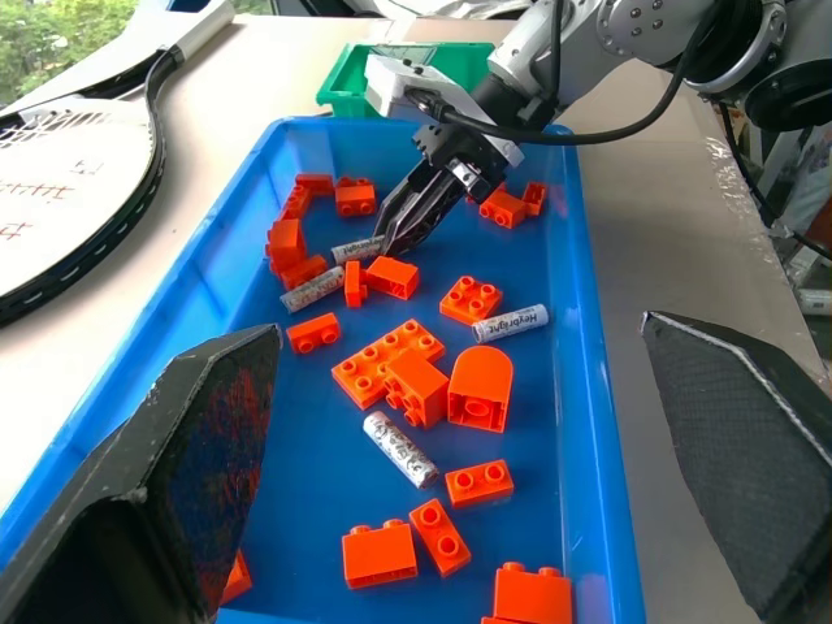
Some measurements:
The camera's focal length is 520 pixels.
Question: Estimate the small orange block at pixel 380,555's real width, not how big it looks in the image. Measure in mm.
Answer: 21 millimeters

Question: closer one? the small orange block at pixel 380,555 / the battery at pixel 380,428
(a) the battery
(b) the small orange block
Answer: b

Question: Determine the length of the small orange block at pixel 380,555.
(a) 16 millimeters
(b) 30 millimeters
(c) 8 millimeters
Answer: b

